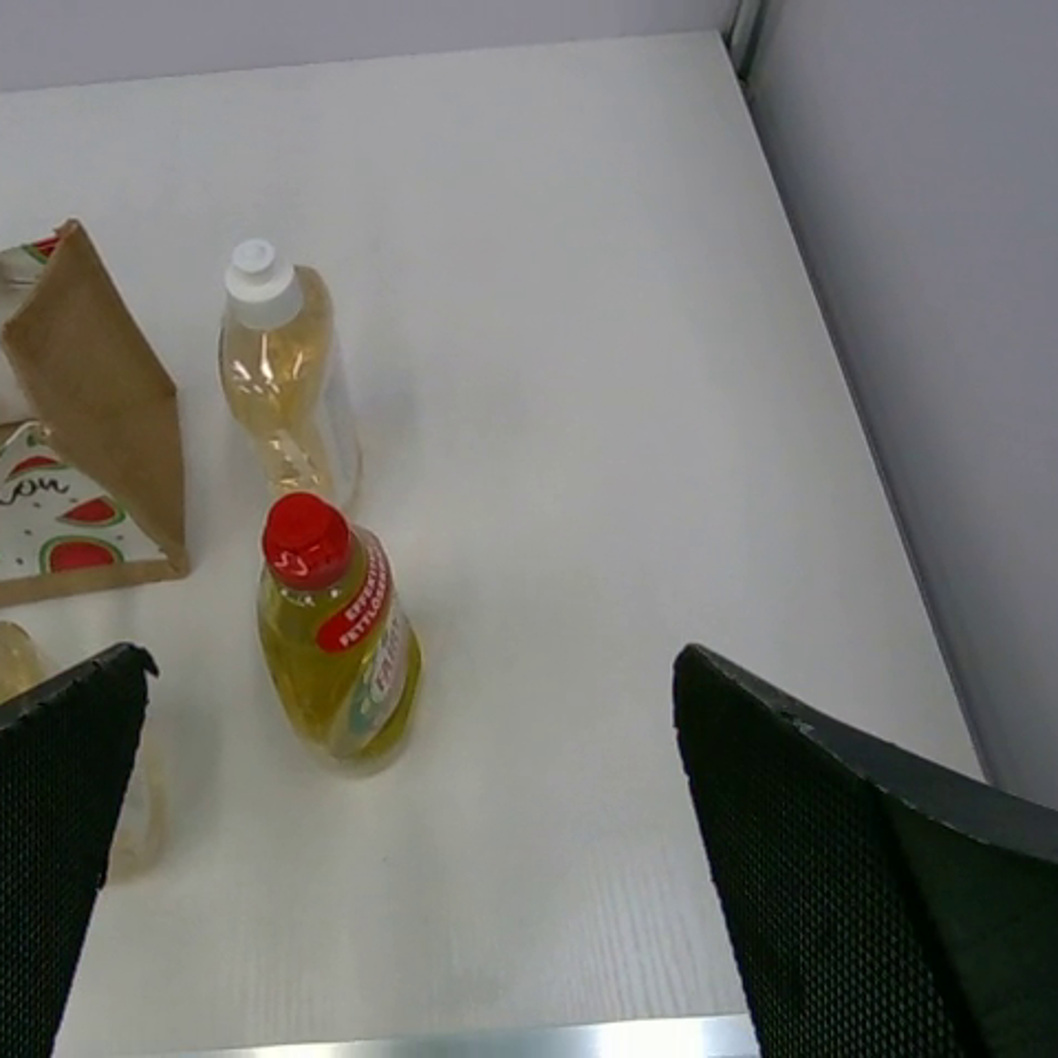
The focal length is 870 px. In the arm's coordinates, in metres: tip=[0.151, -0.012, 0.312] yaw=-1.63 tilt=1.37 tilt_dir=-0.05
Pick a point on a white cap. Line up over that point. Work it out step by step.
White cap: at (261, 281)
Going straight down, the gripper lands at: (447, 883)
Gap right in the image ~ -0.070 m
Gap up in the image ~ 0.214 m
Image right, in the arm's axes = (cos(yaw), sin(yaw)) = (cos(-1.63), sin(-1.63)) = (-0.059, -0.998)
Image up, in the arm's axes = (-sin(yaw), cos(yaw)) = (0.998, -0.059)
Move = gap right * image right + gap up * image up = -0.070 * (-0.059, -0.998) + 0.214 * (0.998, -0.059) = (0.218, 0.057) m
New position = tip + move = (0.151, -0.012) + (0.218, 0.057) = (0.369, 0.045) m
Length of the move = sqrt(0.218**2 + 0.057**2) = 0.225 m
Lined up before the move (within 0.02 m)? 0.225 >= 0.02, so no
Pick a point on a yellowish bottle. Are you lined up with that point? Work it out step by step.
Yellowish bottle: at (281, 362)
Going straight down, the gripper lands at: (447, 883)
Gap right in the image ~ -0.067 m
Gap up in the image ~ 0.195 m
Image right, in the arm's axes = (cos(yaw), sin(yaw)) = (cos(-1.63), sin(-1.63)) = (-0.059, -0.998)
Image up, in the arm's axes = (-sin(yaw), cos(yaw)) = (0.998, -0.059)
Move = gap right * image right + gap up * image up = -0.067 * (-0.059, -0.998) + 0.195 * (0.998, -0.059) = (0.199, 0.055) m
New position = tip + move = (0.151, -0.012) + (0.199, 0.055) = (0.350, 0.043) m
Length of the move = sqrt(0.199**2 + 0.055**2) = 0.206 m
Lined up (within 0.02 m)? 0.206 >= 0.02, so no
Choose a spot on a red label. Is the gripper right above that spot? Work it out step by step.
Red label: at (353, 622)
Going straight down, the gripper lands at: (447, 883)
Gap right in the image ~ -0.029 m
Gap up in the image ~ 0.070 m
Image right, in the arm's axes = (cos(yaw), sin(yaw)) = (cos(-1.63), sin(-1.63)) = (-0.059, -0.998)
Image up, in the arm's axes = (-sin(yaw), cos(yaw)) = (0.998, -0.059)
Move = gap right * image right + gap up * image up = -0.029 * (-0.059, -0.998) + 0.070 * (0.998, -0.059) = (0.072, 0.025) m
New position = tip + move = (0.151, -0.012) + (0.072, 0.025) = (0.223, 0.013) m
Length of the move = sqrt(0.072**2 + 0.025**2) = 0.076 m
Lined up (within 0.02 m)? 0.076 >= 0.02, so no
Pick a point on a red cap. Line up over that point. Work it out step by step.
Red cap: at (305, 530)
Going straight down, the gripper lands at: (447, 883)
Gap right in the image ~ -0.040 m
Gap up in the image ~ 0.085 m
Image right, in the arm's axes = (cos(yaw), sin(yaw)) = (cos(-1.63), sin(-1.63)) = (-0.059, -0.998)
Image up, in the arm's axes = (-sin(yaw), cos(yaw)) = (0.998, -0.059)
Move = gap right * image right + gap up * image up = -0.040 * (-0.059, -0.998) + 0.085 * (0.998, -0.059) = (0.087, 0.035) m
New position = tip + move = (0.151, -0.012) + (0.087, 0.035) = (0.238, 0.023) m
Length of the move = sqrt(0.087**2 + 0.035**2) = 0.094 m
Lined up before the move (within 0.02 m)? 0.094 >= 0.02, so no
